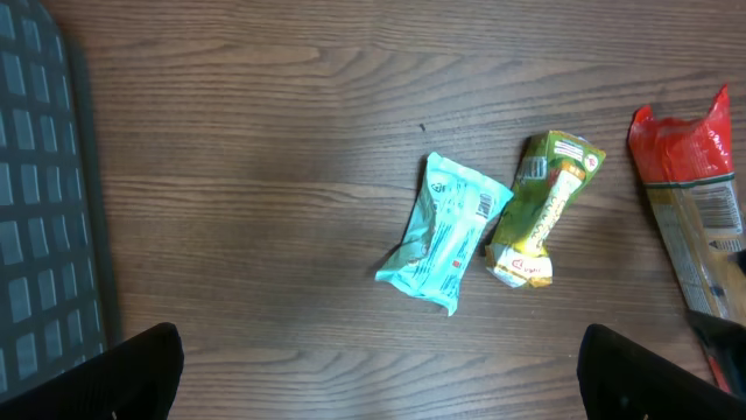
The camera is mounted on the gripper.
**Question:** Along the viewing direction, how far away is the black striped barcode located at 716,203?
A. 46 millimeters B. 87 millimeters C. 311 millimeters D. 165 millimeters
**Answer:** C.

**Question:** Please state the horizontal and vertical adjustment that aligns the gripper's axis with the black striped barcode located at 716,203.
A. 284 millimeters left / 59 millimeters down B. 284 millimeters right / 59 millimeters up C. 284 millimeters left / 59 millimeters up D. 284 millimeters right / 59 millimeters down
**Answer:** D.

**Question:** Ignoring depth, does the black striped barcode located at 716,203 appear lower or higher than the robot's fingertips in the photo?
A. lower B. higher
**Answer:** B.

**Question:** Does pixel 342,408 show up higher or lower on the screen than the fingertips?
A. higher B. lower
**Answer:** B.

